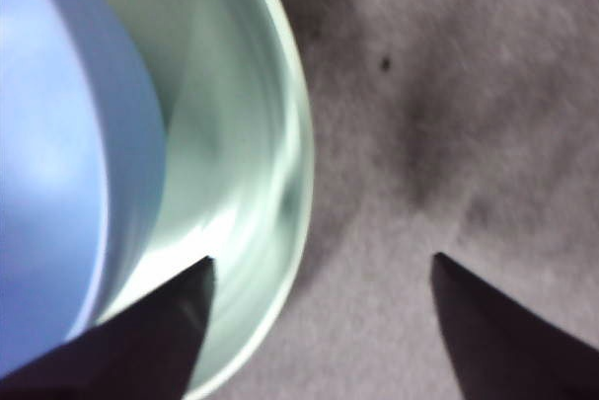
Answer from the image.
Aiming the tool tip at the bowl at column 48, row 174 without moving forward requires 10.3 cm left and 0.7 cm up.
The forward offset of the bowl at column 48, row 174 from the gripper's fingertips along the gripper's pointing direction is 5.1 cm.
